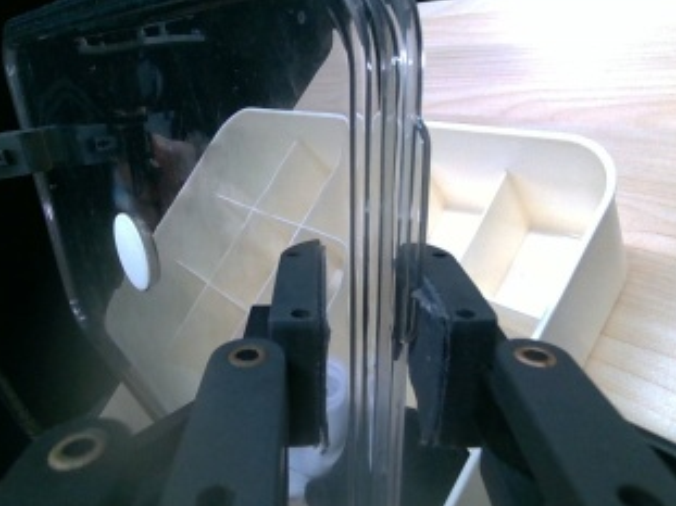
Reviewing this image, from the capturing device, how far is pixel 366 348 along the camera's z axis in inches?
3.76

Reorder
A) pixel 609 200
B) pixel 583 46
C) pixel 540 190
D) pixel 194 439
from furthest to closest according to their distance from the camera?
pixel 583 46, pixel 540 190, pixel 609 200, pixel 194 439

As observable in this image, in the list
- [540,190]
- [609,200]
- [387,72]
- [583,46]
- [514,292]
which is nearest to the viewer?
[387,72]

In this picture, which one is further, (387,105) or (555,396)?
(387,105)

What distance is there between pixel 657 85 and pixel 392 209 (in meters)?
0.245

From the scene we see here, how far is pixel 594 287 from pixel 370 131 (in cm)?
14.3

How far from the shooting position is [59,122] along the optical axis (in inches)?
11.02

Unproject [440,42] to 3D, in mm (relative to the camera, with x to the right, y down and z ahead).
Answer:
(82, -170, 382)

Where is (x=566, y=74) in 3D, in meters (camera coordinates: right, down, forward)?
(0.141, -0.110, 0.295)

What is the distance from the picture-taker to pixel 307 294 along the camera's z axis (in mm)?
86

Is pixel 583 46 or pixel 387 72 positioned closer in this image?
pixel 387 72

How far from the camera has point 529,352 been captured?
74mm

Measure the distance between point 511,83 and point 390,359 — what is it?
0.922 feet

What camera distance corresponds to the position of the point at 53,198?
0.312 m

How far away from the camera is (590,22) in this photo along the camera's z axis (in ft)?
0.992

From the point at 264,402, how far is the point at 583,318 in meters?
0.167

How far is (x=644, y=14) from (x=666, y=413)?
23.1 centimetres

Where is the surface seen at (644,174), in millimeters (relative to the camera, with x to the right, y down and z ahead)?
(152, -39, 239)

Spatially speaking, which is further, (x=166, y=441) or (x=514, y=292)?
(x=514, y=292)

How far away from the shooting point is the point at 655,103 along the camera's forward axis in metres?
0.253

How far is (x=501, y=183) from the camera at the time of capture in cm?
23.1

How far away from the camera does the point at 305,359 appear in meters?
0.077

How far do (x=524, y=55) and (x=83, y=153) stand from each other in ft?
0.959
